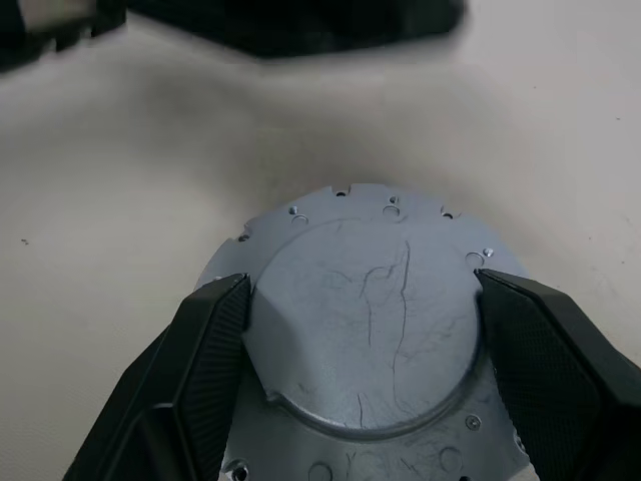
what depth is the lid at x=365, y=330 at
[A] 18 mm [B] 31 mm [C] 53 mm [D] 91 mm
[D] 91 mm
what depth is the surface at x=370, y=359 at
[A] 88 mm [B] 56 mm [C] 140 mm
[A] 88 mm
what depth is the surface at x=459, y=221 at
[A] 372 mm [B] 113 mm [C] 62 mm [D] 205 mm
[B] 113 mm
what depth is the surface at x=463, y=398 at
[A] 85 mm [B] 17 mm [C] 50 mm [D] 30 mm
[A] 85 mm
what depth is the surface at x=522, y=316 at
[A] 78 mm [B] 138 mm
[A] 78 mm
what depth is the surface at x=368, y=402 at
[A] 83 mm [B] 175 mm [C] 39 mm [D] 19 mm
[A] 83 mm
